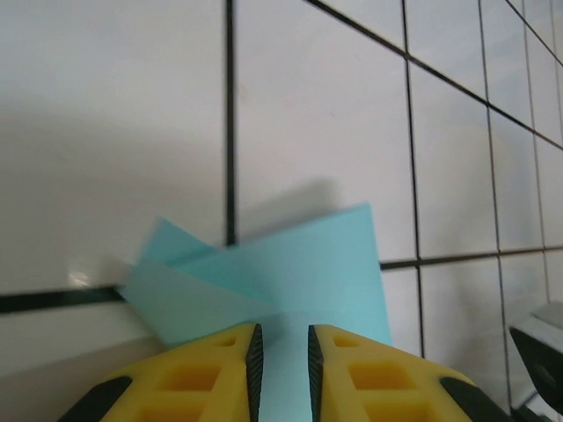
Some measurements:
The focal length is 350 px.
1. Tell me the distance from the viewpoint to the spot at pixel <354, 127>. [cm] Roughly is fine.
14 cm
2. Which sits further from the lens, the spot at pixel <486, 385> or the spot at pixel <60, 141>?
The spot at pixel <486, 385>
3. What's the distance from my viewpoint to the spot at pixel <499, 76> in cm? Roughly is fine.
25 cm
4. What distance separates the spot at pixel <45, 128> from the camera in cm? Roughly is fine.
7 cm
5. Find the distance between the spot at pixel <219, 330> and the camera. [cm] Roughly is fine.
9 cm
